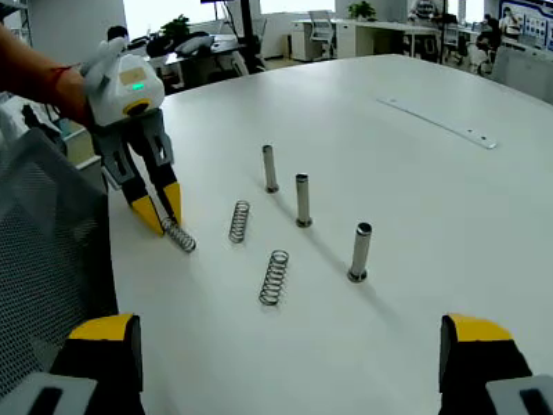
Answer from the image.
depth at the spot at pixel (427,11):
3230 mm
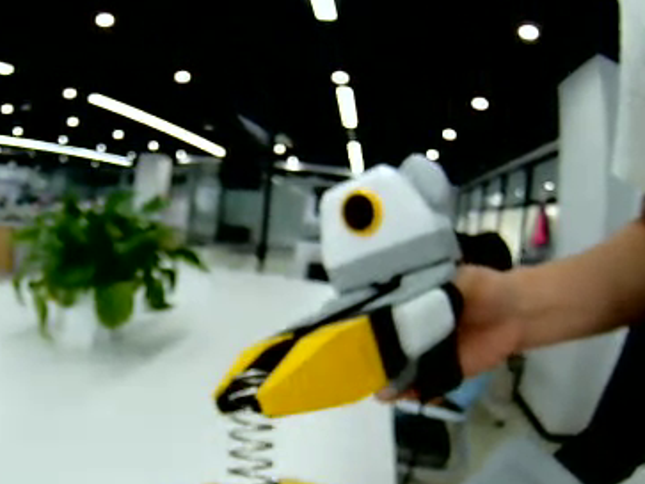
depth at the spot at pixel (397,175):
217 mm
